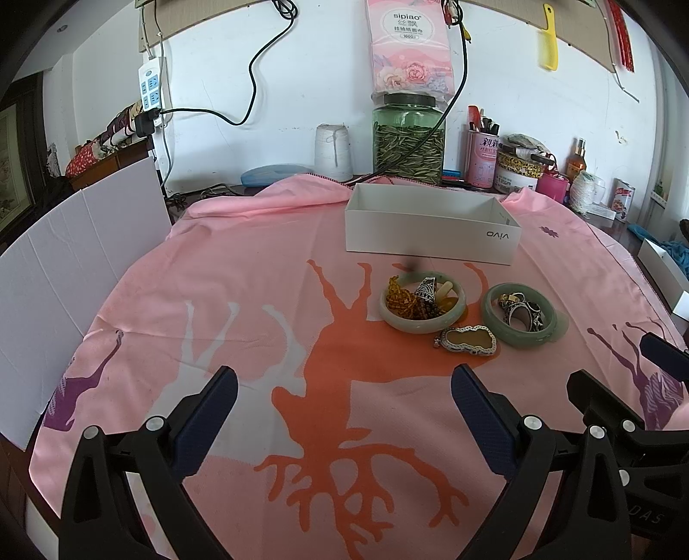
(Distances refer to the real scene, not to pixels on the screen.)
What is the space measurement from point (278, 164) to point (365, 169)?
18.8cm

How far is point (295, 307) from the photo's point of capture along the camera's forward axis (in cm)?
21.3

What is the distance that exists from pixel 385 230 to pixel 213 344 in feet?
0.609

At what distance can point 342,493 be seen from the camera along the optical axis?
0.104 m

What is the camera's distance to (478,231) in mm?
233

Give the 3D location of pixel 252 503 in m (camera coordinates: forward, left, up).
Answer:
(0.097, 0.047, -0.108)

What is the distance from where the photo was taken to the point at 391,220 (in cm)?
24.4

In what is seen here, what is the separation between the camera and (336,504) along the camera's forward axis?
9.9 centimetres

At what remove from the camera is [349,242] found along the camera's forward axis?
26.7 centimetres

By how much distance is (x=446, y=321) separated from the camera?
17.1 cm

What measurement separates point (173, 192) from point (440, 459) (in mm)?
751

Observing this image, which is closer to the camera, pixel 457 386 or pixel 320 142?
pixel 457 386

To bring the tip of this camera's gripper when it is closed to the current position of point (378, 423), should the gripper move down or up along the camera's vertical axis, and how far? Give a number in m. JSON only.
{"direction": "down", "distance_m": 0.038}

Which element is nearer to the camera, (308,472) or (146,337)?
(308,472)

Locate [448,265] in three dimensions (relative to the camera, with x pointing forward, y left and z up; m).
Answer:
(0.252, -0.103, 0.028)

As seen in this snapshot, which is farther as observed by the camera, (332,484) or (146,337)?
(146,337)

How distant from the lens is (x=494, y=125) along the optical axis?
0.378 metres

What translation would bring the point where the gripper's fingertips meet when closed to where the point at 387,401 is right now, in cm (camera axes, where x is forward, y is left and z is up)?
(1.5, -2.5, -2.9)

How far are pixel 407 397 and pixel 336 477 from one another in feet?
0.206

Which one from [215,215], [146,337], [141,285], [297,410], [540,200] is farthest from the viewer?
[540,200]

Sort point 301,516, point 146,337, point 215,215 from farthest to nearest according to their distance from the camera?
point 215,215 > point 146,337 > point 301,516

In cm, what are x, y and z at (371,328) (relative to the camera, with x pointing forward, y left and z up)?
(19.3, -1.9, -2.6)

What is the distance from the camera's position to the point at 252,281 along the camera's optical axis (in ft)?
0.793

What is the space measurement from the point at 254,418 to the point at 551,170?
2.131ft

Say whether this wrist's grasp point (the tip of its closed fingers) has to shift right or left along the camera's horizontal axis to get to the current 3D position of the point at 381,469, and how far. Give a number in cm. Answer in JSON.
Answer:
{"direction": "right", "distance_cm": 1.9}

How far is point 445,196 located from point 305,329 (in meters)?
0.237

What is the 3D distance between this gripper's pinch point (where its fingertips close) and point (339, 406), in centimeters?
3.4
